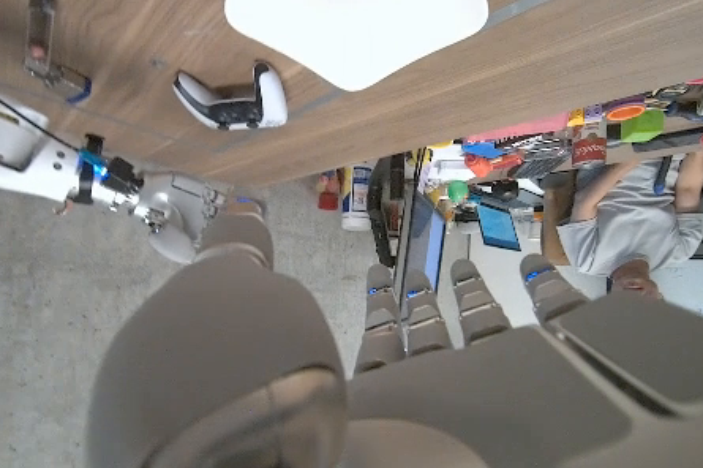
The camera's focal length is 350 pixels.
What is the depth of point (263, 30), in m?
0.38
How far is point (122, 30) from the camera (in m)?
0.42
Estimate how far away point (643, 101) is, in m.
0.68
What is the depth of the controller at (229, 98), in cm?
52.3
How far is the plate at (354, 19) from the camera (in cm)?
35.0
